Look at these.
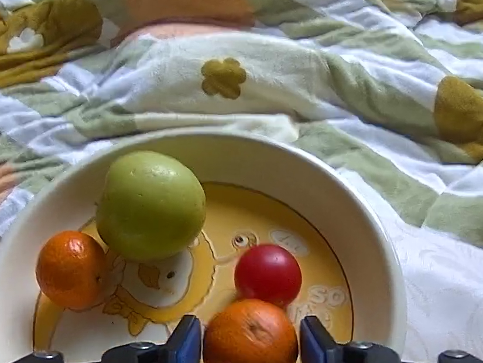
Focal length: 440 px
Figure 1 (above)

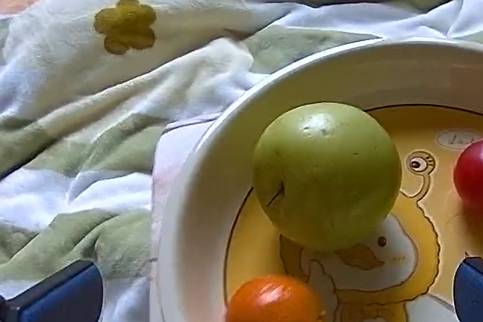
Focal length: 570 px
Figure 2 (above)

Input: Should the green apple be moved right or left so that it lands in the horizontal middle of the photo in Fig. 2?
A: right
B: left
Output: B: left
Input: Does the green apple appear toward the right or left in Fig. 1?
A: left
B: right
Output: A: left
